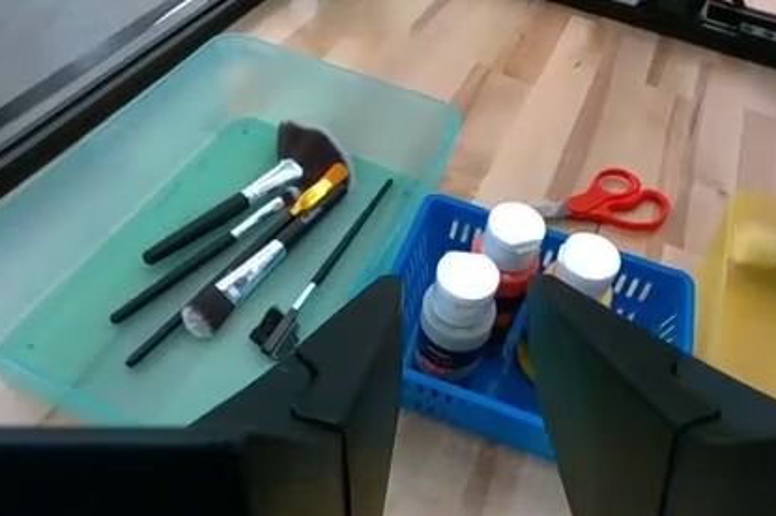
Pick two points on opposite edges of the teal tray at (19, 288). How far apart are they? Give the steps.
Physical size ≈ 14.8 cm
Edge pixels: (113, 117), (262, 314)
Size in pixels = √((262 - 113)² + (314 - 117)²) = 247 px
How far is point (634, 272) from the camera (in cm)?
33.3
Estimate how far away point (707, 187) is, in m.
0.462
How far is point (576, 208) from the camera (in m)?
0.424
